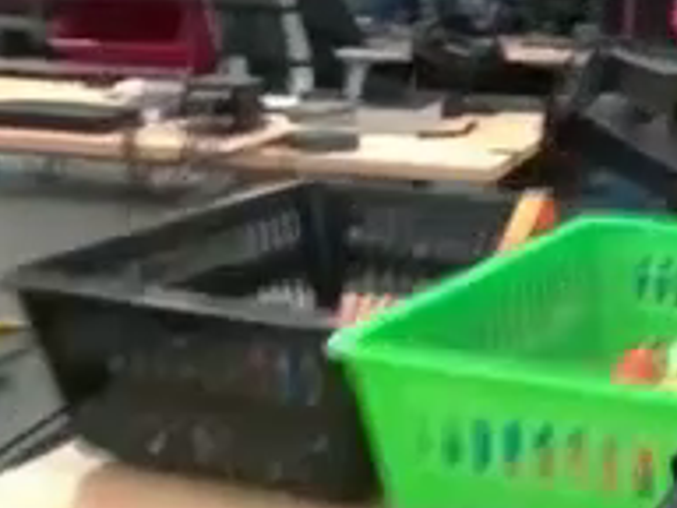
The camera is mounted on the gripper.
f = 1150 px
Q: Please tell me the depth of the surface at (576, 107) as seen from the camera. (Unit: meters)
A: 0.927
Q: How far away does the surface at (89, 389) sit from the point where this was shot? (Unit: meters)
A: 0.332
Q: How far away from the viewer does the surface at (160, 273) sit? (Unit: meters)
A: 0.365
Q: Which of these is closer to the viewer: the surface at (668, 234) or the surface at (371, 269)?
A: surface at (668, 234)
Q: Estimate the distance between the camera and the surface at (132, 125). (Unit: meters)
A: 2.321
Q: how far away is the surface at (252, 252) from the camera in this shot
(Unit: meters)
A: 0.406
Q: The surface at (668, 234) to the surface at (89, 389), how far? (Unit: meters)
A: 0.174
